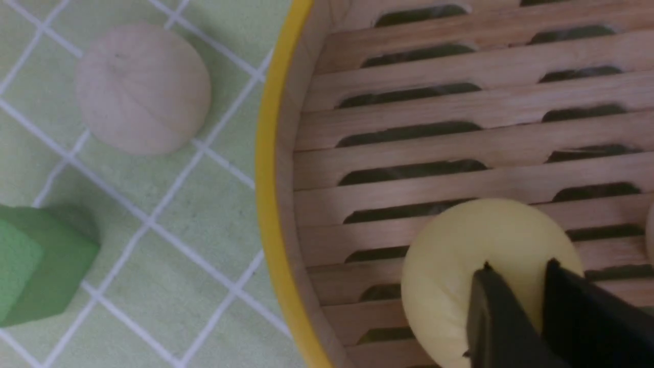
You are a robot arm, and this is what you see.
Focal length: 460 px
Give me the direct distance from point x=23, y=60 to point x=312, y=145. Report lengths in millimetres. 151 mm
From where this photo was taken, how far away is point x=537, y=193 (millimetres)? 159 mm
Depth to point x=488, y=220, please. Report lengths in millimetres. 123 mm
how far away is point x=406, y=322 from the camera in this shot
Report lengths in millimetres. 160 mm
